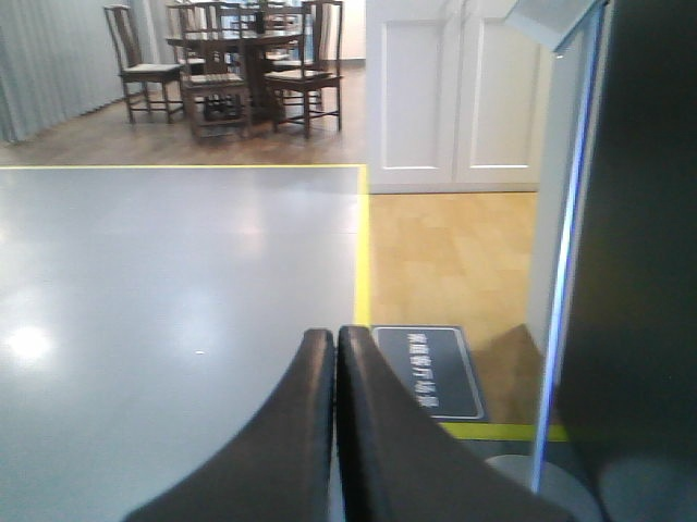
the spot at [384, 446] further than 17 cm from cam No
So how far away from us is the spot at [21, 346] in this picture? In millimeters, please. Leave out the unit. 1807
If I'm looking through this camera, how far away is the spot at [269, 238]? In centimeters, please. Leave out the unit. 248.6
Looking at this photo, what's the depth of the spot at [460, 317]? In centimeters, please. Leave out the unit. 184.0
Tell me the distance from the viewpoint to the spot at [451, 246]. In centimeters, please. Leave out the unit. 233.8
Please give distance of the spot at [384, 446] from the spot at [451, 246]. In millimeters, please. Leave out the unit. 2317
